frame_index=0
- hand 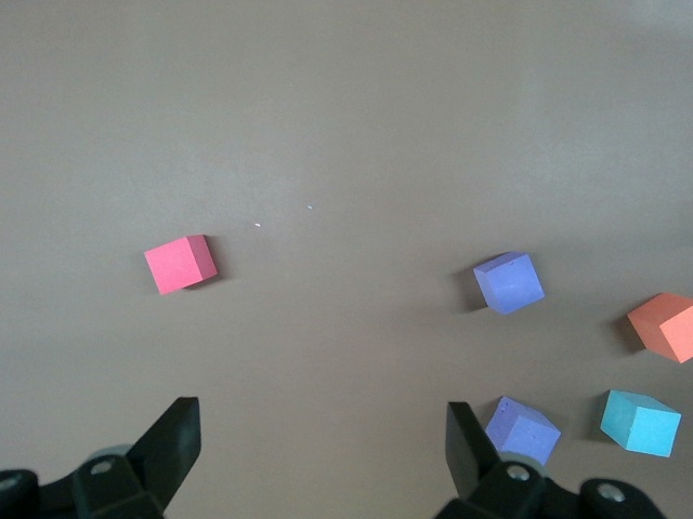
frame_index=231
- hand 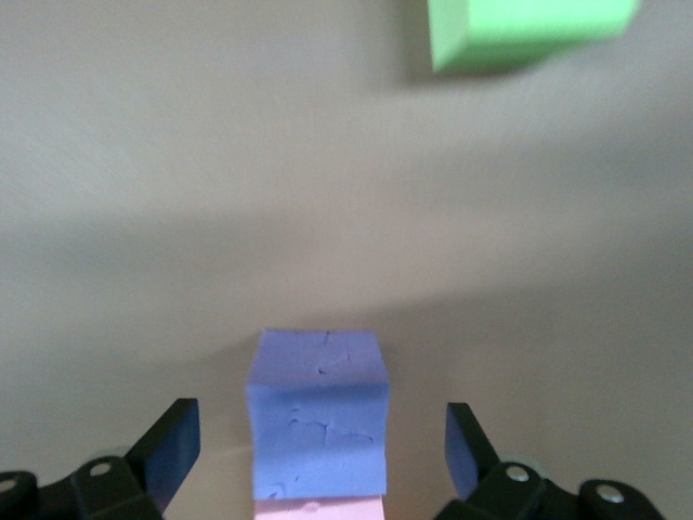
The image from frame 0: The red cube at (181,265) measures 3.1 inches across.
